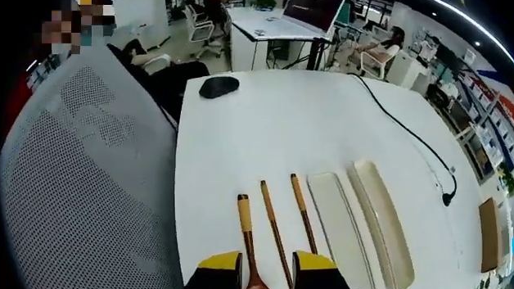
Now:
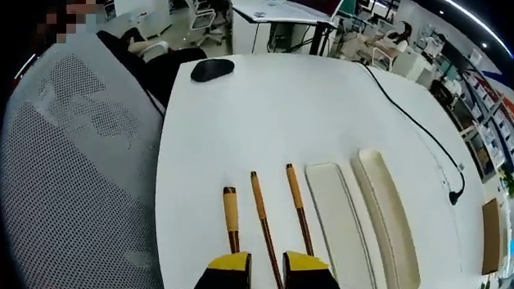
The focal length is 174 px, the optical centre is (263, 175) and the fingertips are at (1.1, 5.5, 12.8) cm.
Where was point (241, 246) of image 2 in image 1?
[254, 245]
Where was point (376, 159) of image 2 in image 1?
[371, 170]
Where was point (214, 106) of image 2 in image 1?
[224, 122]
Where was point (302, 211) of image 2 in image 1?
[305, 214]
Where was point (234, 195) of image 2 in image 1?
[247, 201]
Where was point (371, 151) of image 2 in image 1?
[366, 162]
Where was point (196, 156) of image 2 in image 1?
[210, 168]
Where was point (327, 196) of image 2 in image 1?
[327, 202]
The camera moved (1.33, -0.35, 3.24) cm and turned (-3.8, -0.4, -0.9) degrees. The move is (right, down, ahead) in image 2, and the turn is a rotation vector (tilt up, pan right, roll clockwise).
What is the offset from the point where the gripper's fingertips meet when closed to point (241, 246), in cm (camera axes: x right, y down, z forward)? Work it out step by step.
In image 1: (254, 245)
Lens distortion: small
Corrected for the turn = (254, 245) rotated by (3.8, 0.4, 0.9) degrees = (254, 232)
Parallax in y = 232 - 246 = -14 px
Pixels from centre = 232 - 175 = 57 px
Depth = (focal length * move down - pixels from centre * move ahead) / parallax = (174 * (-0.35) - 57 * 3.24) / (-14) = (-60.9 - 184.68) / (-14) = -245.58 / (-14) = 17.5 cm
Right of the camera ~ -2.4 cm
Down from the camera ~ 7.6 cm
From the fingertips = (right, down, depth) - fingertips = (-2.4, 7.6, 17.5) - (1.1, 5.5, 12.8) = (-3.5, 2.1, 4.7) cm
Is that point where the fingertips would close? no
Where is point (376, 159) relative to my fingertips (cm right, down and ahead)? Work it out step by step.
In image 1: (371, 170)
Lens distortion: too large to triangulate
Depth by eye ~ 23.3 cm
Right of the camera ~ 18.1 cm
Down from the camera ~ -2.6 cm
From the fingertips = (right, down, depth) - fingertips = (18.1, -2.6, 23.3) - (1.1, 5.5, 12.8) = (17.0, -8.1, 10.5) cm
Is that point where the fingertips would close? no
